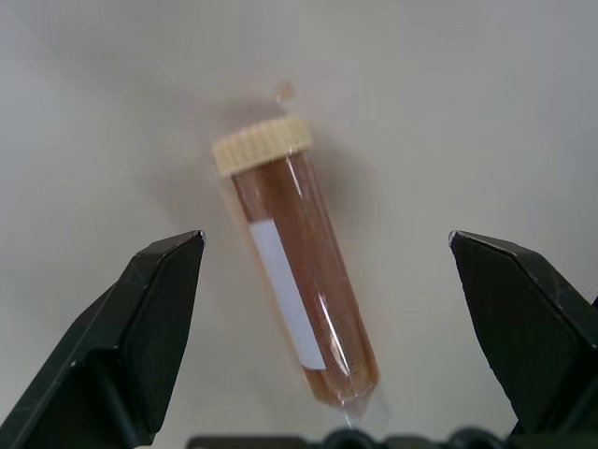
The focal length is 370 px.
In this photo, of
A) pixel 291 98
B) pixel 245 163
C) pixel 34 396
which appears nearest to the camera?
pixel 34 396

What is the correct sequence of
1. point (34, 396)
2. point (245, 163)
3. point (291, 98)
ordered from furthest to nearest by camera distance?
point (291, 98), point (245, 163), point (34, 396)

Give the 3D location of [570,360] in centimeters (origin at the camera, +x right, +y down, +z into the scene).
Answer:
(4.6, 2.3, 6.1)

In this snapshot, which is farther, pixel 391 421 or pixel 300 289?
pixel 391 421

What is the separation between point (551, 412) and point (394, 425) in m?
0.11

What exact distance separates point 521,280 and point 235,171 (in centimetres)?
9.1

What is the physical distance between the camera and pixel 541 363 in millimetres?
67

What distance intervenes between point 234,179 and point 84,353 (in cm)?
8.1

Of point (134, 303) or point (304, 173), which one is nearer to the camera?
point (134, 303)

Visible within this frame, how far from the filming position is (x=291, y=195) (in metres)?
0.13

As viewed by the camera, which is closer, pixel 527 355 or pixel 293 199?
pixel 527 355

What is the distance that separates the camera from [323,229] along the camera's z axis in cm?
13.7

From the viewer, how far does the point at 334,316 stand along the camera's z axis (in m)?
0.14

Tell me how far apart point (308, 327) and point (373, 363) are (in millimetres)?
33

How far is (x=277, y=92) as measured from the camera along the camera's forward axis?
0.15 meters

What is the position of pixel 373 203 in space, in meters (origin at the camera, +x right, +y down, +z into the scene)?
(0.032, -0.009, 0.156)

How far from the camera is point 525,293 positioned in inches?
2.81

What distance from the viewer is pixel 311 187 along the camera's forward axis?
133 millimetres

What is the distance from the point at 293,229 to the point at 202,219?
3.9 cm

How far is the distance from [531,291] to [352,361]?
0.08 meters

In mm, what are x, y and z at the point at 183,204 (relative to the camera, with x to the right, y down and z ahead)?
(-45, -8, 144)

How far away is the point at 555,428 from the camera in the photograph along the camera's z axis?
6.6cm

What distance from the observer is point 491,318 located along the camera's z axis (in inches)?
3.28
